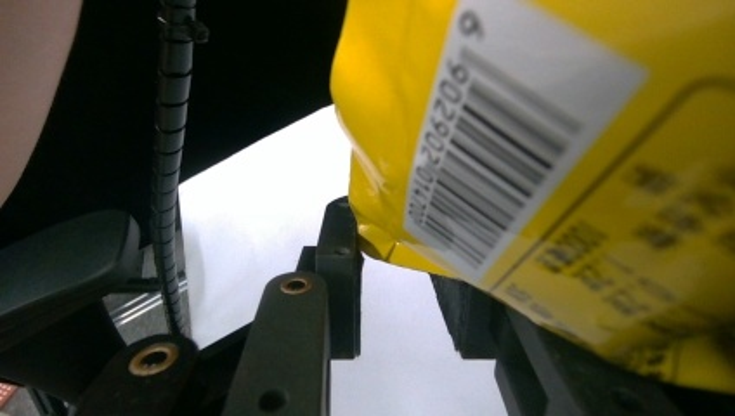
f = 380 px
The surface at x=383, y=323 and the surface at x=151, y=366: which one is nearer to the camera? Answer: the surface at x=151, y=366
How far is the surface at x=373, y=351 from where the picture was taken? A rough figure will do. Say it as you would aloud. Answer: twenty-two centimetres
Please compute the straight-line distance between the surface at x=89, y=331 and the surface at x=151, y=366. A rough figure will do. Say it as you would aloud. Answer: thirty-two centimetres
